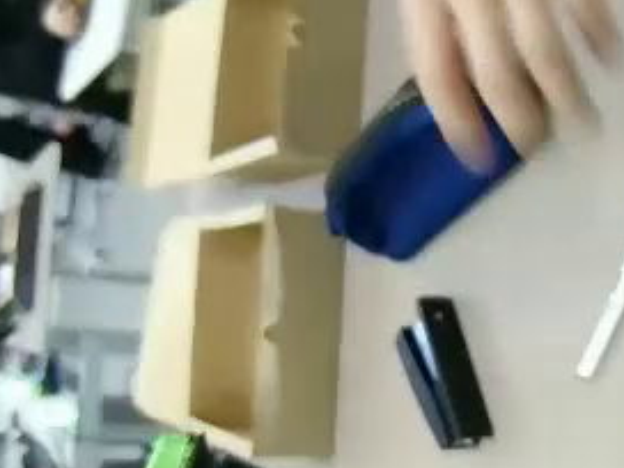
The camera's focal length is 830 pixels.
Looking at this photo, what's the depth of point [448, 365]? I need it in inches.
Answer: 24.4
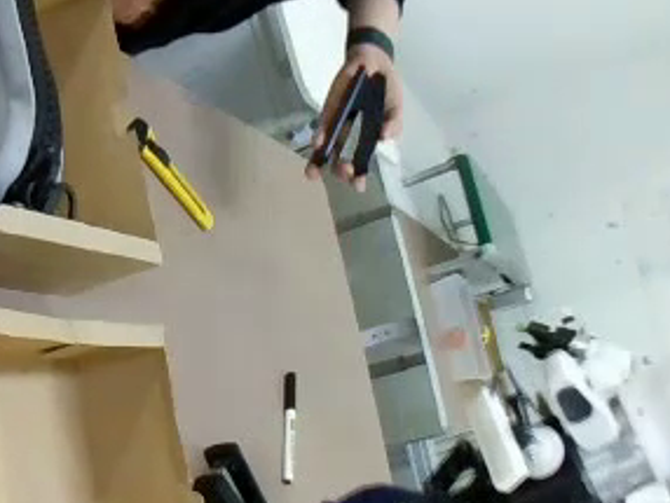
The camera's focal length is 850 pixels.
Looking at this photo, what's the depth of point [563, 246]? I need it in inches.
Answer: 139.9
